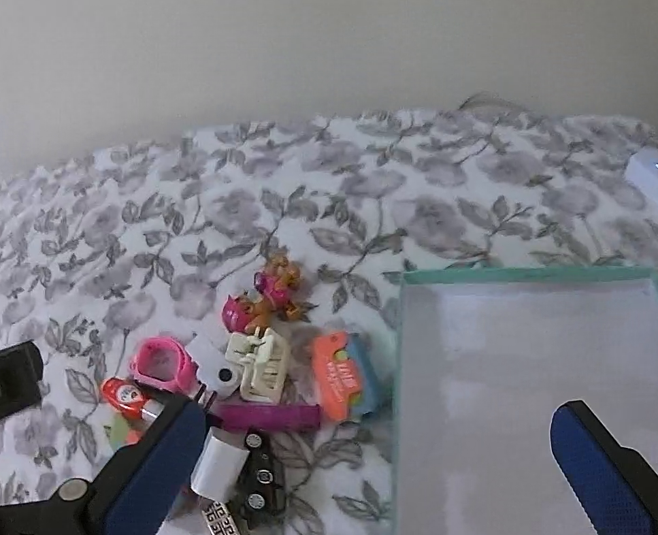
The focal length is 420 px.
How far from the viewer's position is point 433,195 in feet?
1.362

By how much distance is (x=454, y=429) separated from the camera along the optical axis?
264mm

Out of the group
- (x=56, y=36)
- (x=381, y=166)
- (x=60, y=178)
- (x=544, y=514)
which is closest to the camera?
(x=544, y=514)

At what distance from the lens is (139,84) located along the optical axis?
0.577 meters

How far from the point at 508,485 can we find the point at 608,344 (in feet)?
0.461

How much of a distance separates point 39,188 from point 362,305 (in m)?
0.657

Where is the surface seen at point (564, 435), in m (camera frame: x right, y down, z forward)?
(0.061, 0.045, 0.091)

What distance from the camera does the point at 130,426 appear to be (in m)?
0.300

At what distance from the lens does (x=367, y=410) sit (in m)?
0.271

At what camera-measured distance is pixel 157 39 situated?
520 mm

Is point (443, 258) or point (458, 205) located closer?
point (443, 258)

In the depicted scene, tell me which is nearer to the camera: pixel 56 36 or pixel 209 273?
pixel 209 273

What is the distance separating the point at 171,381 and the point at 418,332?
0.663 ft

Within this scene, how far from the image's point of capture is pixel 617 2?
0.368m

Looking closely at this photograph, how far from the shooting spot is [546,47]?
447 millimetres

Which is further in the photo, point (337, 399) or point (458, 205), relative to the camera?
point (458, 205)

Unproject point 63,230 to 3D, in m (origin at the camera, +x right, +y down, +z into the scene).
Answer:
(-0.386, -0.055, 0.517)

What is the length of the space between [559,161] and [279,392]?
390mm

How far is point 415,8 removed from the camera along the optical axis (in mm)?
452

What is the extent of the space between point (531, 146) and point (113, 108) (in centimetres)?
64.8

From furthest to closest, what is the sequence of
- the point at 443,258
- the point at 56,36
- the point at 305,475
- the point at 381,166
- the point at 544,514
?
the point at 56,36, the point at 381,166, the point at 443,258, the point at 305,475, the point at 544,514

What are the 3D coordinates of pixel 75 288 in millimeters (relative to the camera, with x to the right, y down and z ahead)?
(-297, 23, 426)

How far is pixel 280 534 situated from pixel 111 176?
551 mm
